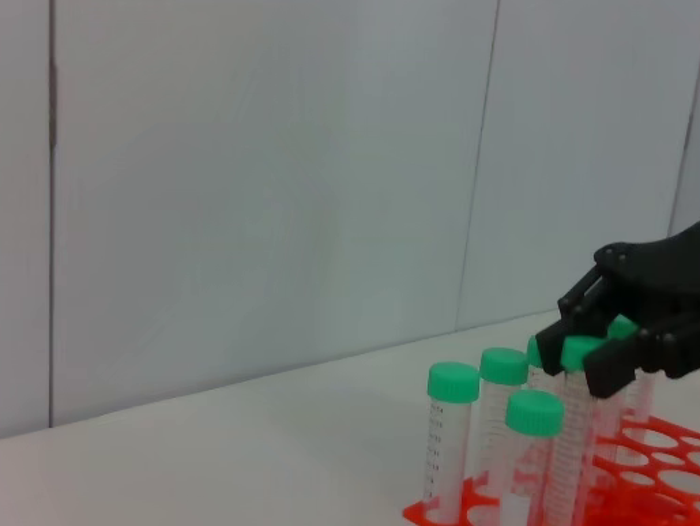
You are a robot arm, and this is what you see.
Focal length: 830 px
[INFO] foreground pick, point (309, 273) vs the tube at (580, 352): the tube at (580, 352)
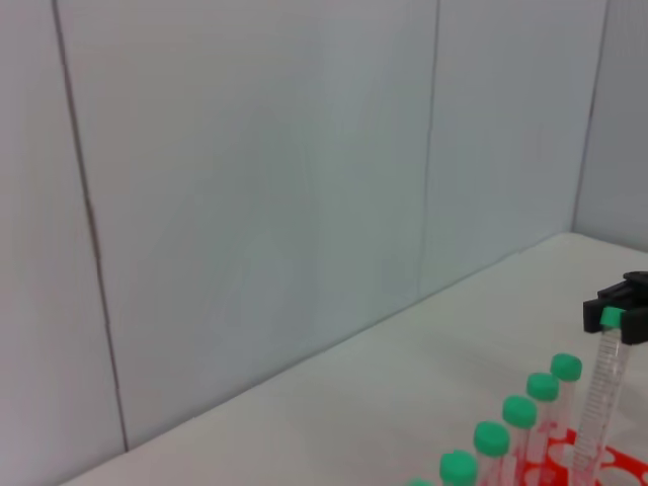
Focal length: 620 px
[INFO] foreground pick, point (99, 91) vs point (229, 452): point (99, 91)
